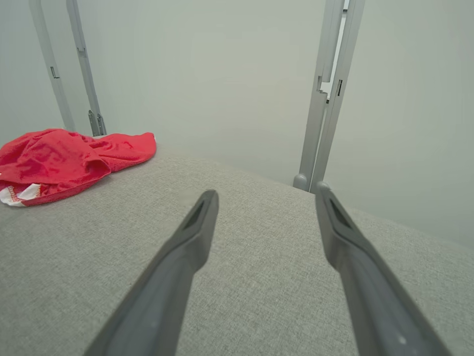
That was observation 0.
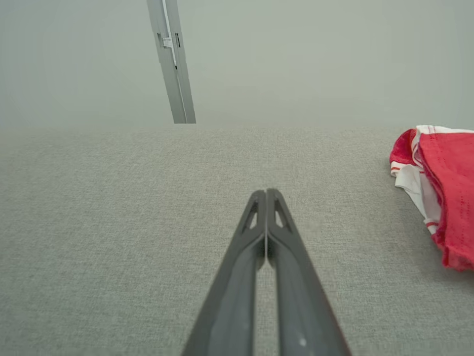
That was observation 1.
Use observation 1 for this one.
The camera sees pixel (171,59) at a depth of 71.1 cm.
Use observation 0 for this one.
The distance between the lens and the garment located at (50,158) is 37.6 cm.
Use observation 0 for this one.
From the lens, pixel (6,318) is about 19.3 cm away.
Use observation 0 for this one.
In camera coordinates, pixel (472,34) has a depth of 37.6 cm.
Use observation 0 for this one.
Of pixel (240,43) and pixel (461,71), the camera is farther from pixel (240,43).
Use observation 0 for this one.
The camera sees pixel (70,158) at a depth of 37.2 cm.
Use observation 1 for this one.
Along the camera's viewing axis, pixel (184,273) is 20.6 cm out.
